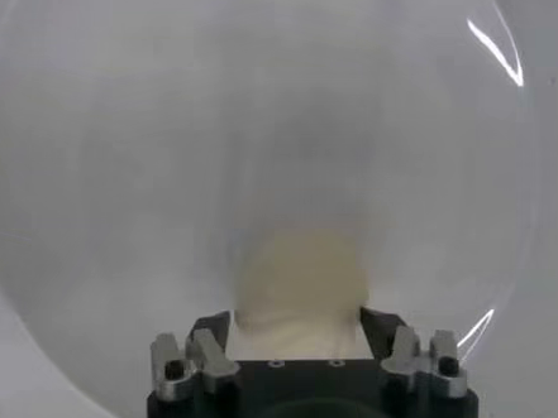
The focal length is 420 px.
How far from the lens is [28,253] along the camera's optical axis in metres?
0.203

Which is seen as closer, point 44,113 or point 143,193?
point 44,113

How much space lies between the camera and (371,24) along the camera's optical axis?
248 millimetres

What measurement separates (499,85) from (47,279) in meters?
0.278

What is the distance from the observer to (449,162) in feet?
0.871

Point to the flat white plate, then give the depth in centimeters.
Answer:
[96,176], 21.6 centimeters

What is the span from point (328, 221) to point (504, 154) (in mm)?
121

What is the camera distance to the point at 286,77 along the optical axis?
242 mm

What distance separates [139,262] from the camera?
0.226 meters

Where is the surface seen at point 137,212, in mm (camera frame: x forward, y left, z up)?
(224, 76, -2)

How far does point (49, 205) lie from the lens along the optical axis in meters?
0.207

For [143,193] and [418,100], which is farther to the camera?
[418,100]

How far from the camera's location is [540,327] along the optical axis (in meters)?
0.304

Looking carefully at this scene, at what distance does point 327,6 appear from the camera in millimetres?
242

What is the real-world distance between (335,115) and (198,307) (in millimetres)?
138

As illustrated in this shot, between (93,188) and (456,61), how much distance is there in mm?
221

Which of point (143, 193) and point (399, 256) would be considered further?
point (399, 256)

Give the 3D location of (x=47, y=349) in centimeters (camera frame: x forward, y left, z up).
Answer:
(20.4, 11.6, -7.0)
